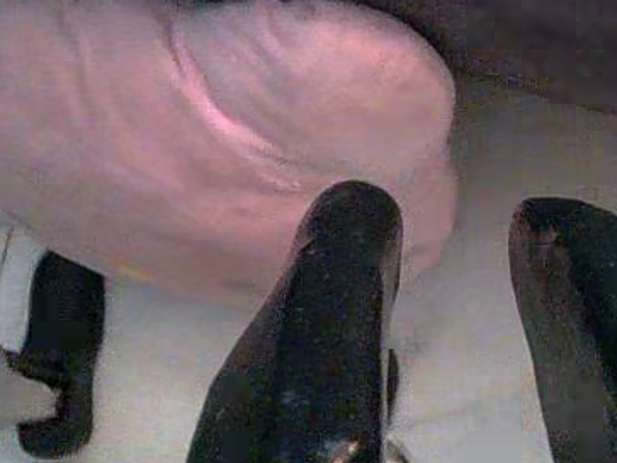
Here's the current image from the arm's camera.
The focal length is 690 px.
Guess how far the spot at pixel <420, 264> is from the lens. Measure in centimeters. Tell me briefly.
=> Around 49 cm.
Tell me the distance between the camera and the spot at pixel <58, 184>. Measure in centimeters. Tell me briefly.
=> Roughly 42 cm.
What is the Euclidean distance between the spot at pixel <17, 380> and the spot at pixel <24, 307> (centimeters)? Tell me briefly.
=> Looks like 17 cm.
Judging by depth only, is the spot at pixel <2, 94> nearer to the viewer than the spot at pixel <172, 339>? True or false?
=> True.
Compute the norm of the vector from the spot at pixel <167, 261> to the spot at pixel <420, 264>. Measure in centimeters. Tell me briefly.
=> Roughly 18 cm.
Where along the depth axis is the spot at pixel <167, 261>, counting from the camera (centimeters)? Tell me briefly.
=> It's 48 cm away.
More than 20 cm between the camera and the spot at pixel <17, 380>? True or false?
=> True.
